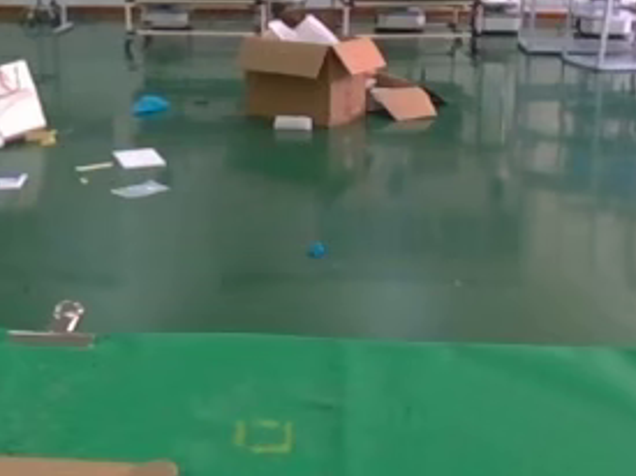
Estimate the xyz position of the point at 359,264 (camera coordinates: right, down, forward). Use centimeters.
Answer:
(13.6, 8.6, 300.9)

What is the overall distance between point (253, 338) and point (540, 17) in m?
6.580

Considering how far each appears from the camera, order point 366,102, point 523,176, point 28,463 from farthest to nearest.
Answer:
point 366,102
point 523,176
point 28,463

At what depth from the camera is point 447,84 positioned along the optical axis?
558.9 centimetres

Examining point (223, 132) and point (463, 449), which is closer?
point (463, 449)

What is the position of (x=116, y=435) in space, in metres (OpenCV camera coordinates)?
(-0.140, 0.137, 0.634)

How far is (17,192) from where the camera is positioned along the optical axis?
3.551 metres

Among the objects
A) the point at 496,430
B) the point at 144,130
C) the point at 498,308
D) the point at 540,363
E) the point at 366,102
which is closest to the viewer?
the point at 496,430

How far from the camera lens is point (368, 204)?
3.548 m

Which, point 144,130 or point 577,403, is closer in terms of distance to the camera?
point 577,403

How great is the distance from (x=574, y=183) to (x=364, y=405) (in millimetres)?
3420

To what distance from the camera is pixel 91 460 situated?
1.993 ft

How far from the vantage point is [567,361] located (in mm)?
748

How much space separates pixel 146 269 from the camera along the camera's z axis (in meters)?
2.893

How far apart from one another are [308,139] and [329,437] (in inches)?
148.73

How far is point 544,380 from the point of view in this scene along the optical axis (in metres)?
0.719

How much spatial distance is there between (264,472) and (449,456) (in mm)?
126

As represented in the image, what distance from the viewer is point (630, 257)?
3.181 m

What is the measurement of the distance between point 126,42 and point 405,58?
80.28 inches

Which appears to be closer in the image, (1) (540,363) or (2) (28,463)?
(2) (28,463)

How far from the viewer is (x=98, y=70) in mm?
5596

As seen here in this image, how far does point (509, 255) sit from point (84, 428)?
8.676ft

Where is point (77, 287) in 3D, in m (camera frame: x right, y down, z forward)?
(-0.727, 0.149, 2.740)
